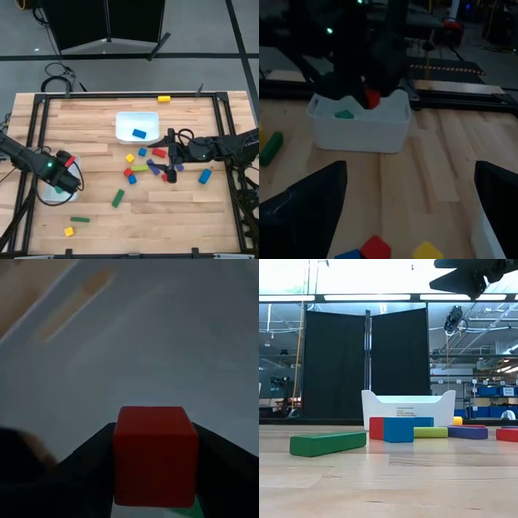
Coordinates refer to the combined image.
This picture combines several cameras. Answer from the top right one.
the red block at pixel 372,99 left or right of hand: left
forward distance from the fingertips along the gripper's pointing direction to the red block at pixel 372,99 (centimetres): 35
